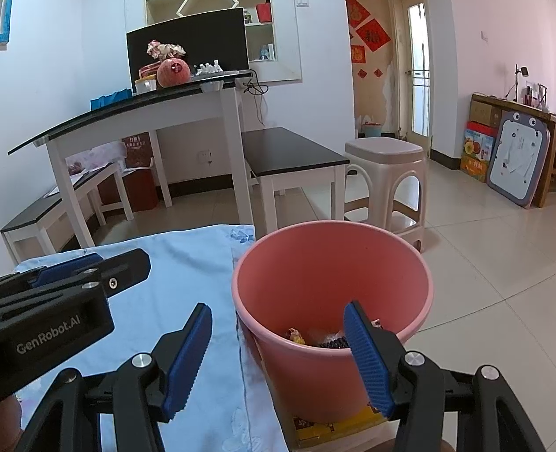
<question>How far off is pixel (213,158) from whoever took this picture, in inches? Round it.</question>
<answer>I'd say 76 in.</answer>
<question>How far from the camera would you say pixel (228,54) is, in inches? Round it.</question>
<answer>About 53 in from the camera.</answer>
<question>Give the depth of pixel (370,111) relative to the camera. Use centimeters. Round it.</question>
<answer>Pixel (370,111) sits about 302 cm away.</answer>
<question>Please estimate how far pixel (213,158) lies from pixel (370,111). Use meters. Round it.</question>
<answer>Approximately 2.14 m.</answer>
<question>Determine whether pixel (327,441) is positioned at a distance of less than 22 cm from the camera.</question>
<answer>no</answer>
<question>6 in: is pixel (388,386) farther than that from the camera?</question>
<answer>no</answer>
